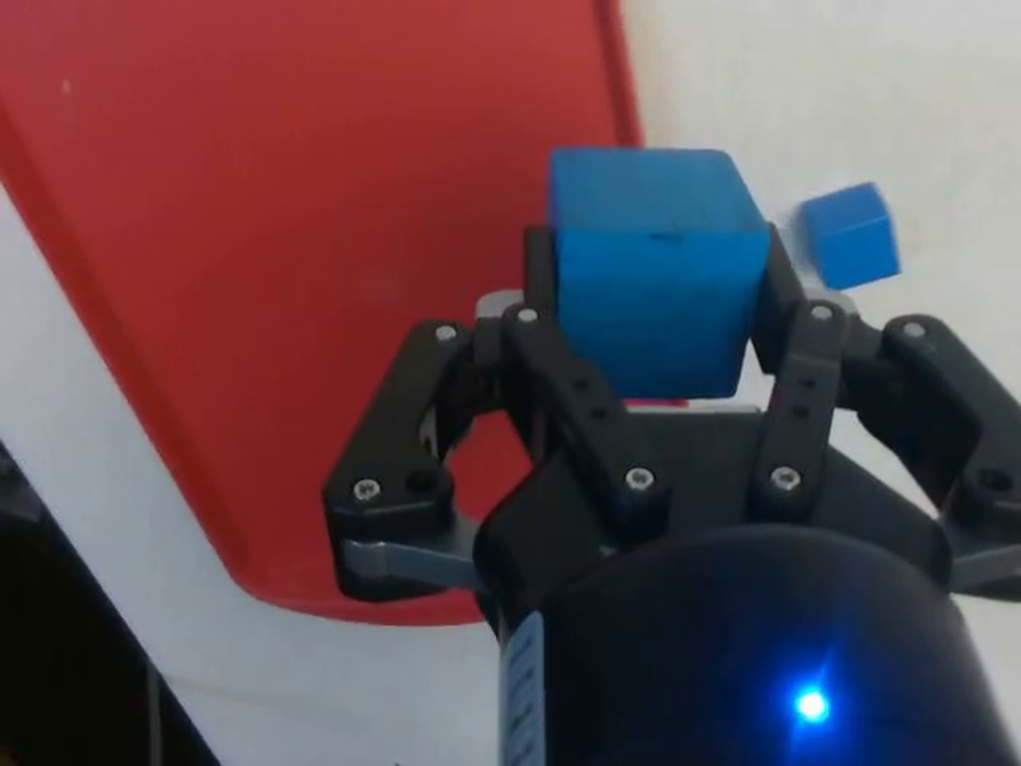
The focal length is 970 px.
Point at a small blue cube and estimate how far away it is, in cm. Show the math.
Pixel: (849, 224)
Endpoints: (838, 192), (864, 283)
Apparent size = √((864 − 838)² + (283 − 192)²) = 95 px
True size ≈ 3.8 cm
Distance = focal length × true size ÷ apparent size = 970 × 3.8 ÷ 95 = 38.8 cm
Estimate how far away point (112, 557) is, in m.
0.55
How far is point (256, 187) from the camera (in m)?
0.41
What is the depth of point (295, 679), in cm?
61.3
